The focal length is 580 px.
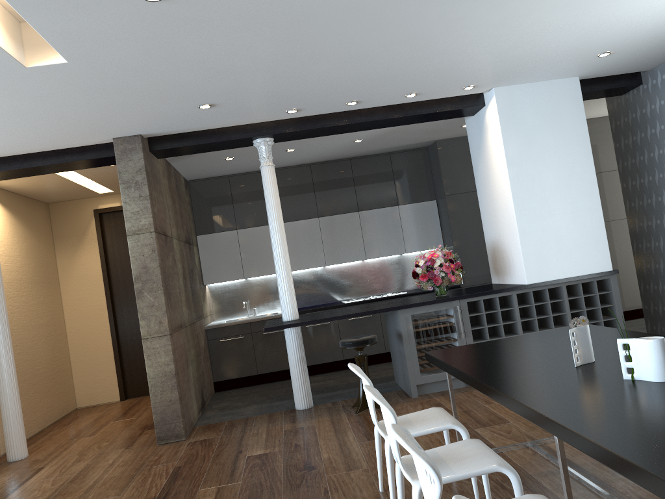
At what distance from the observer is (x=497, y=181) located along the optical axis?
623 cm

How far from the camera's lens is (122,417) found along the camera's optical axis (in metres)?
7.13

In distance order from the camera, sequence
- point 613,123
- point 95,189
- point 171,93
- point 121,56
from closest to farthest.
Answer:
point 121,56
point 171,93
point 613,123
point 95,189

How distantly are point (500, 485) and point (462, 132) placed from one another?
5.60 m

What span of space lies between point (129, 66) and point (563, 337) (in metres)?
3.43

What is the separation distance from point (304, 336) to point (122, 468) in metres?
3.39

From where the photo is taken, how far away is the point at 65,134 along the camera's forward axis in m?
5.27

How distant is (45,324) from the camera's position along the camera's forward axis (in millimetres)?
7638

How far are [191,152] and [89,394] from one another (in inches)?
166

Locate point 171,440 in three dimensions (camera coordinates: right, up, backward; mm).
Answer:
(-1546, -1825, -5516)

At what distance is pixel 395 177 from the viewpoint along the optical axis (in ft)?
28.1

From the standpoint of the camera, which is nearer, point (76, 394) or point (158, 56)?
point (158, 56)

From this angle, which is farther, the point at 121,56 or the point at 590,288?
the point at 590,288

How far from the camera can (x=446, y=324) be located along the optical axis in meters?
5.85

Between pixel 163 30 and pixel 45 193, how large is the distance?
198 inches

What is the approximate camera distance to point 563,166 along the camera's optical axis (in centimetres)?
598

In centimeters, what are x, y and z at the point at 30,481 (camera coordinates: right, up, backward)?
(-260, -200, -496)

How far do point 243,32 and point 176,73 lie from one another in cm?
77

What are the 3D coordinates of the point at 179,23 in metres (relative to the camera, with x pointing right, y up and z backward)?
(-0.92, 1.36, -3.46)

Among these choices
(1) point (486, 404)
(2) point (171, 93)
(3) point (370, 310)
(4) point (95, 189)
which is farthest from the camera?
(4) point (95, 189)

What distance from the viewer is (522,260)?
591 cm

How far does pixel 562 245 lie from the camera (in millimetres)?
5940

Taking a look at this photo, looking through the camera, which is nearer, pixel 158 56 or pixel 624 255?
pixel 158 56
